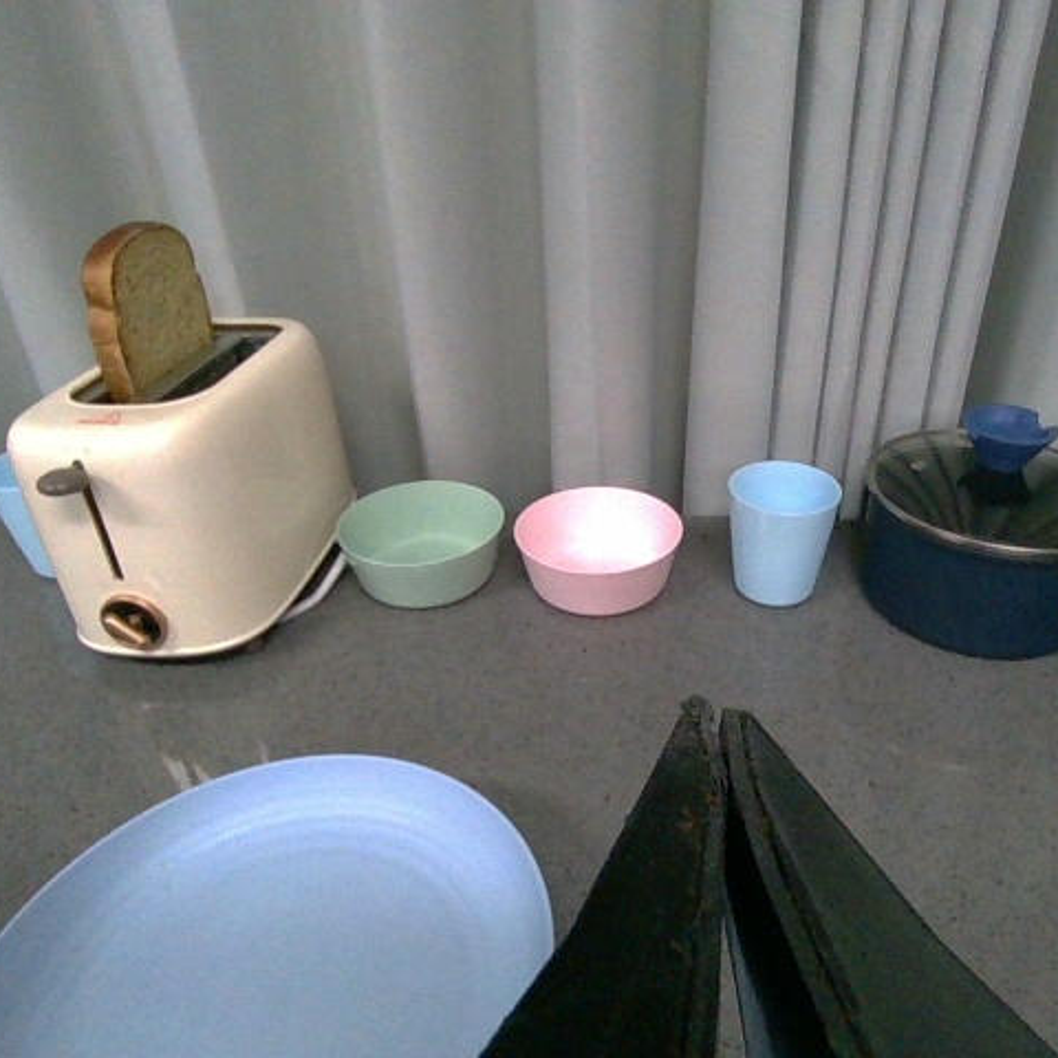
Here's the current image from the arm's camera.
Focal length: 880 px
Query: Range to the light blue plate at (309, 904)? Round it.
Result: Estimated at 0.39 meters.
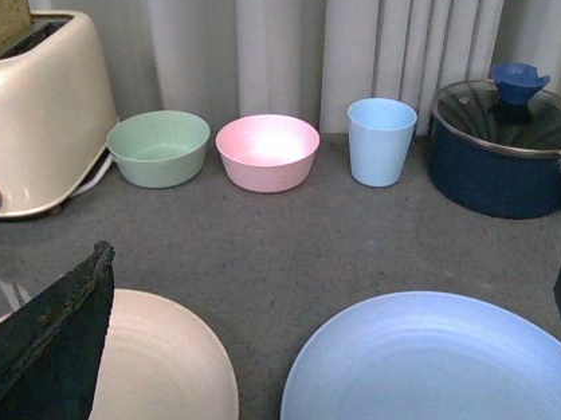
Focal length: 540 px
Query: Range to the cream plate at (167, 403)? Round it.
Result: Estimated at 0.36 meters.
